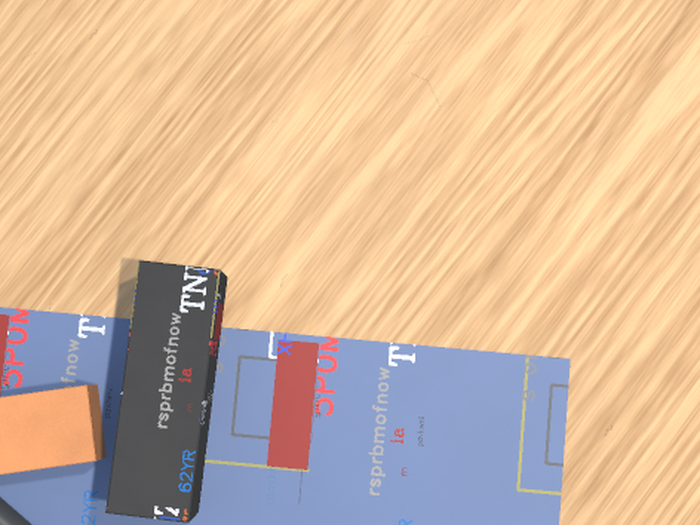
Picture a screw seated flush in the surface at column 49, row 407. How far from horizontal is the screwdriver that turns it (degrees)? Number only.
90
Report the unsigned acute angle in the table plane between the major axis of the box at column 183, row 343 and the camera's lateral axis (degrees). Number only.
84
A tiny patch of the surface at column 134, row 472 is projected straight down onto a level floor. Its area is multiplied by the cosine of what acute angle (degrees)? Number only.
0
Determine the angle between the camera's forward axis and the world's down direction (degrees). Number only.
5
